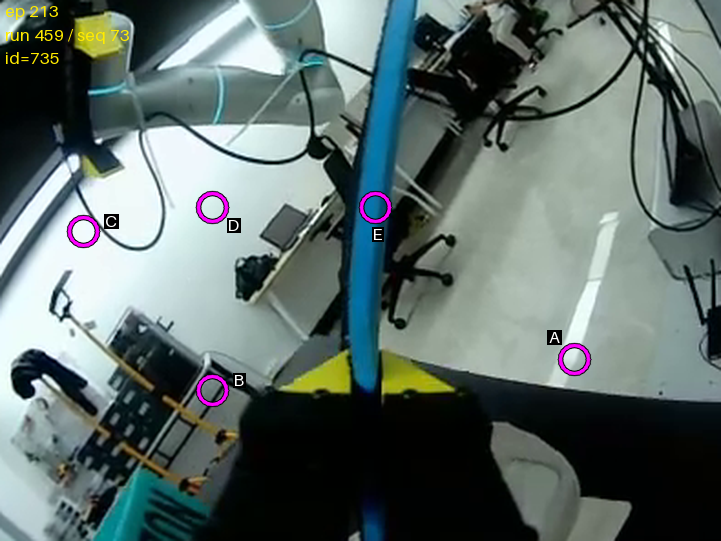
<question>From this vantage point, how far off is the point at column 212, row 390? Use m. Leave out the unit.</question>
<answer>2.91</answer>
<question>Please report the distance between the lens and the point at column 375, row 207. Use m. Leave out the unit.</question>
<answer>0.09</answer>
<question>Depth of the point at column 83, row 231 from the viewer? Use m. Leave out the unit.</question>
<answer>2.70</answer>
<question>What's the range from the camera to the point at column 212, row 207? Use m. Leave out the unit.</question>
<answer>3.05</answer>
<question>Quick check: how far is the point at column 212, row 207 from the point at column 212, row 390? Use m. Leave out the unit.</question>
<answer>1.53</answer>
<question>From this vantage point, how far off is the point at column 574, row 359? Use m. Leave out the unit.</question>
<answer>1.07</answer>
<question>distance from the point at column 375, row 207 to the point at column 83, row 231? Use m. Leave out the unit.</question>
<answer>3.56</answer>
